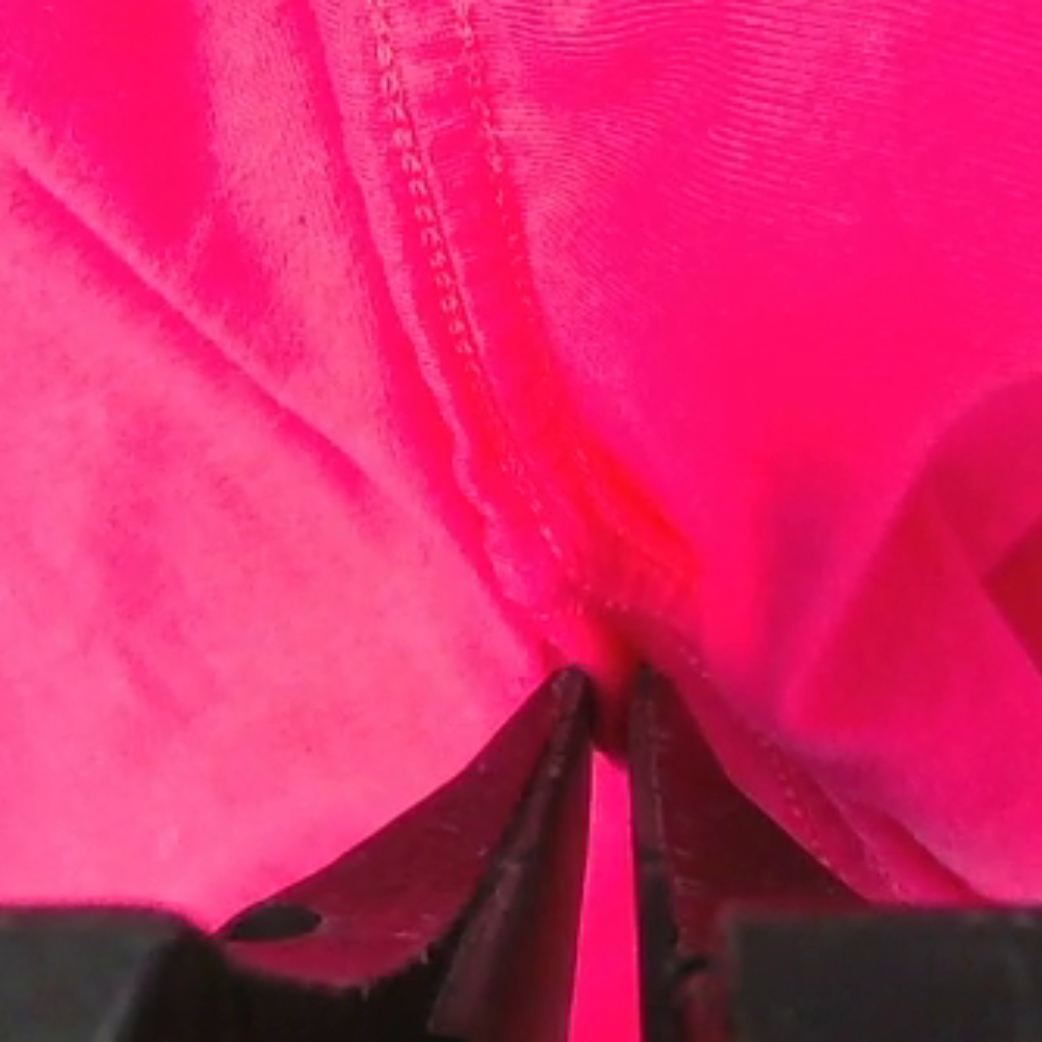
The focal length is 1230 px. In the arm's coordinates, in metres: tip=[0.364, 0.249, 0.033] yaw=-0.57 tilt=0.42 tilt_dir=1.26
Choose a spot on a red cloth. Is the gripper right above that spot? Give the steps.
Red cloth: at (269, 279)
Where the gripper would land: (630, 619)
Offset right in the picture: about -0.038 m
Offset up in the picture: about 0.049 m
Picture right, in the arm's axes = (cos(yaw), sin(yaw)) = (cos(-0.57), sin(-0.57)) = (0.842, -0.540)
Picture up, in the arm's axes = (-sin(yaw), cos(yaw)) = (0.540, 0.842)
Move = offset right * picture right + offset up * picture up = -0.038 * (0.842, -0.540) + 0.049 * (0.540, 0.842) = (-0.006, 0.062) m
Goal = tip + move = (0.364, 0.249) + (-0.006, 0.062) = (0.358, 0.311) m
Length of the move = sqrt((-0.006)^2 + 0.062^2) = 0.062 m
Lined up (within 0.02 m)? 0.062 >= 0.02, so no
